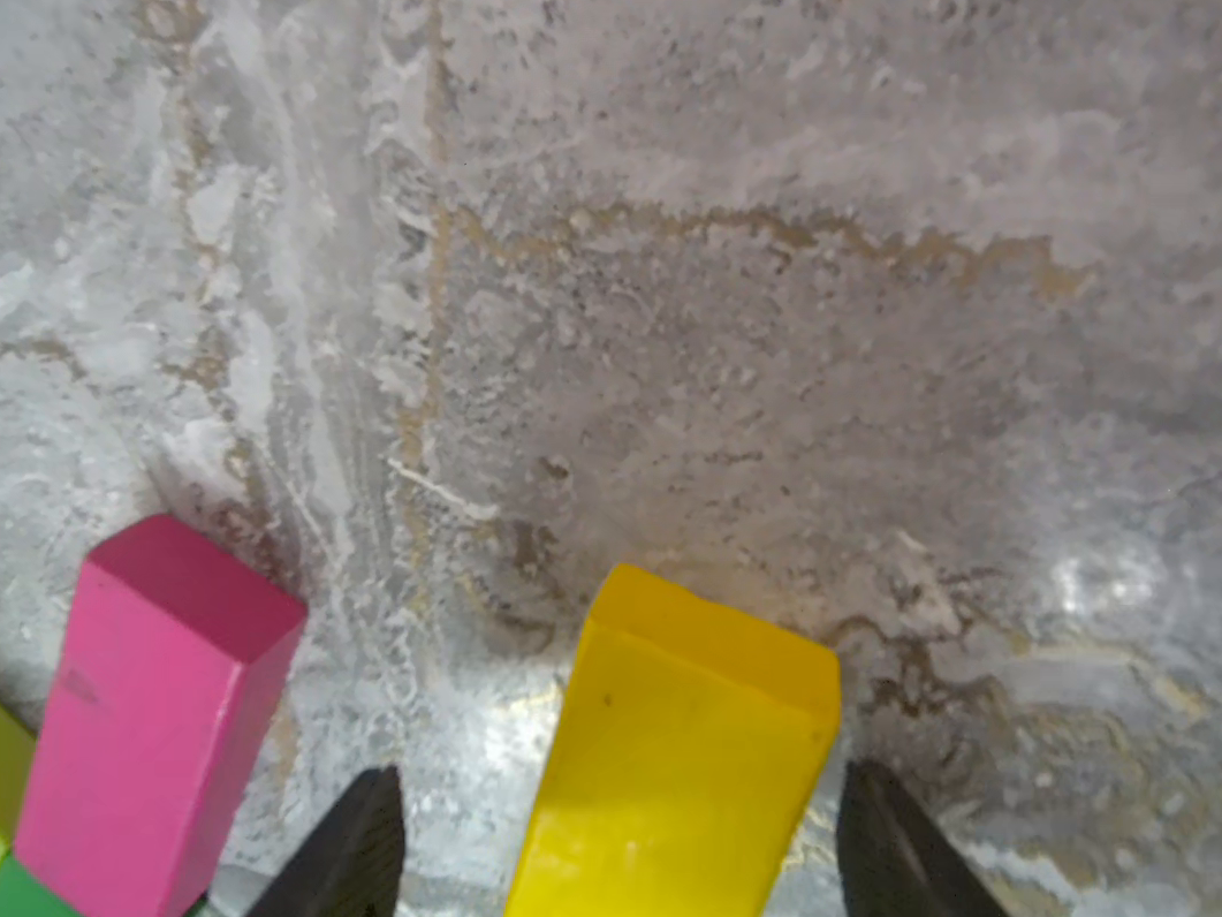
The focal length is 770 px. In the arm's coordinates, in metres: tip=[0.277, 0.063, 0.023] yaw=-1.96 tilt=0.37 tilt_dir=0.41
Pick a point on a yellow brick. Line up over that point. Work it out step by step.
Yellow brick: at (668, 806)
Going straight down, the gripper lands at: (634, 815)
Error right in the image ~ 0.005 m
Error up in the image ~ 0.002 m
Image right, in the arm's axes = (cos(yaw), sin(yaw)) = (cos(-1.96), sin(-1.96)) = (-0.379, -0.925)
Image up, in the arm's axes = (-sin(yaw), cos(yaw)) = (0.925, -0.379)
Move = error right * image right + error up * image up = 0.005 * (-0.379, -0.925) + 0.002 * (0.925, -0.379) = (0.000, -0.005) m
New position = tip + move = (0.277, 0.063) + (0.000, -0.005) = (0.277, 0.058) m
Length of the move = sqrt(0.000**2 + (-0.005)**2) = 0.005 m
Lined up already (within 0.02 m)? 0.005 < 0.02, so yes
